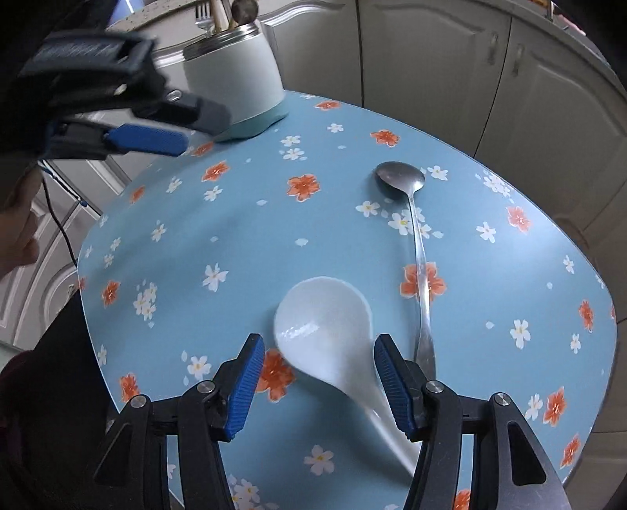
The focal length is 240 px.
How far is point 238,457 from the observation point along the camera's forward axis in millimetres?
112

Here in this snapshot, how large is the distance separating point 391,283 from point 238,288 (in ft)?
0.324

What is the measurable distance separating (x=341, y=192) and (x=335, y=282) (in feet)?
0.256

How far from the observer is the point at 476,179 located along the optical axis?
6.76 inches

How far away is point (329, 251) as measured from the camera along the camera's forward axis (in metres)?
0.159

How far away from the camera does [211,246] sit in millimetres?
173

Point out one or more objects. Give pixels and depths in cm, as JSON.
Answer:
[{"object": "flowered table", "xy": [242, 235], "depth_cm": 17.3}]

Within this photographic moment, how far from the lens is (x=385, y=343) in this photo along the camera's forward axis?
0.107 m

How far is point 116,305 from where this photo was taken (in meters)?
0.166

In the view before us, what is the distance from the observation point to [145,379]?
13.7 centimetres

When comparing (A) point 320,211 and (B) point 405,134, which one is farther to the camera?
(B) point 405,134

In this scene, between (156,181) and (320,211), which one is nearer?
(320,211)

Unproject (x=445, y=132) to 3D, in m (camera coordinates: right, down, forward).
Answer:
(0.430, -0.483, 0.611)

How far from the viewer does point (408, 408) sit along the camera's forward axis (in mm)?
69

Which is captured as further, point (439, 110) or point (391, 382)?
point (439, 110)

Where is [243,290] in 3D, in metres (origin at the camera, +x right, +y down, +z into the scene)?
(-0.048, 0.008, 0.155)

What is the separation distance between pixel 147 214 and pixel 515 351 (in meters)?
0.346

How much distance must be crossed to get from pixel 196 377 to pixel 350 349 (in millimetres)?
100
